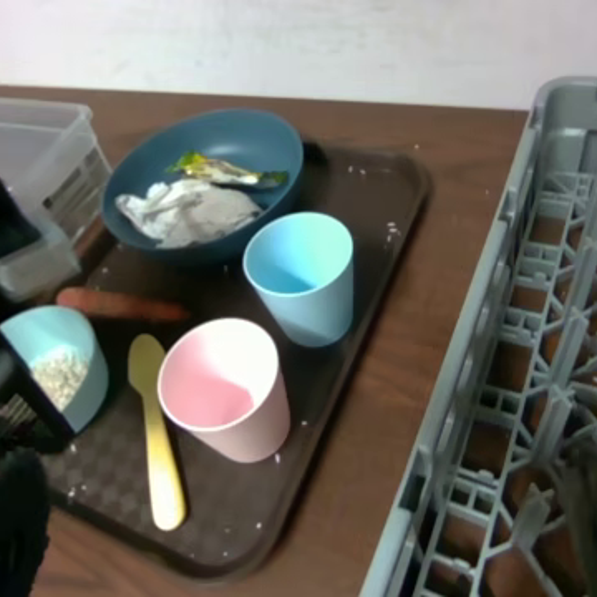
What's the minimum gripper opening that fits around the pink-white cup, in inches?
Approx. 3.0 inches
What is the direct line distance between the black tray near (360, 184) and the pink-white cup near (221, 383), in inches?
Approx. 10.1 inches
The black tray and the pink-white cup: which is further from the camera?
The black tray
